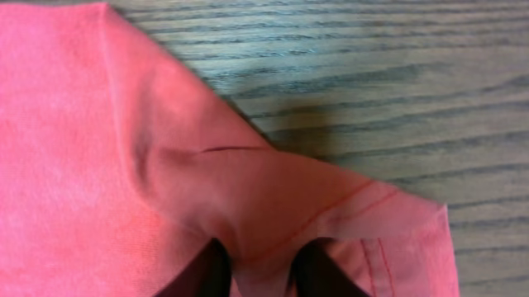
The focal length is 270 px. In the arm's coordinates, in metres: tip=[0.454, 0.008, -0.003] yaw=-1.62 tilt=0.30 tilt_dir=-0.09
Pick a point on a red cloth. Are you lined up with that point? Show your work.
Red cloth: pixel (142, 174)
Spot straight below the gripper: (261, 245)
Error right in the picture ≈ -0.041 m
Error up in the picture ≈ 0.025 m
Picture right, in the arm's axes = (cos(yaw), sin(yaw)) = (cos(-1.62), sin(-1.62)) = (-0.049, -0.999)
Picture up, in the arm's axes = (-sin(yaw), cos(yaw)) = (0.999, -0.049)
Move = error right × picture right + error up × picture up = -0.041 × (-0.049, -0.999) + 0.025 × (0.999, -0.049) = (0.027, 0.040) m
Goal = tip + move = (0.454, 0.008) + (0.027, 0.040) = (0.481, 0.048) m
Distance to move = √(0.027² + 0.040²) = 0.048 m
Lined up (within 0.02 m)? 0.048 ≥ 0.02, so no
